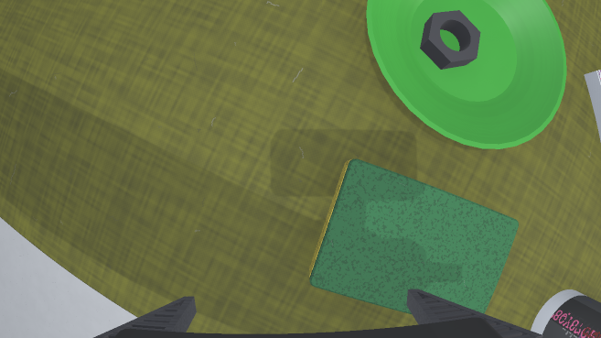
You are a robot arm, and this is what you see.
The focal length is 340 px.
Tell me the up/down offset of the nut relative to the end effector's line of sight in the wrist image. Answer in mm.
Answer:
134 mm up
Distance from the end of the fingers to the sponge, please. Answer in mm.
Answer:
79 mm
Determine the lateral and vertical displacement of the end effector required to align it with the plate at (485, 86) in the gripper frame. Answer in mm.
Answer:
119 mm right and 100 mm up
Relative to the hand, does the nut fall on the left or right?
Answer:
right
